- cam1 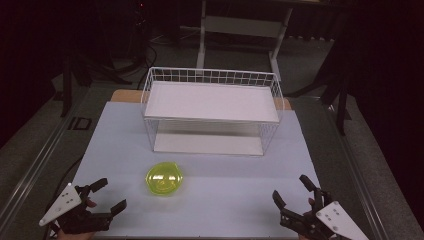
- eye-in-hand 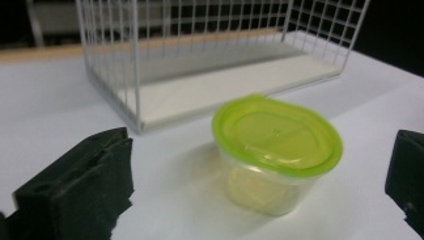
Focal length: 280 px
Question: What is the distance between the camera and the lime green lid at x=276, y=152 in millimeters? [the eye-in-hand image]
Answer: 199

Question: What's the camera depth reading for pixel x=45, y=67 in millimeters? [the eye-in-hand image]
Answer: 411

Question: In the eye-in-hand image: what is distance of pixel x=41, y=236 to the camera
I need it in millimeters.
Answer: 60

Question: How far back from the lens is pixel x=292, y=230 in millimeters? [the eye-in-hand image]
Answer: 216

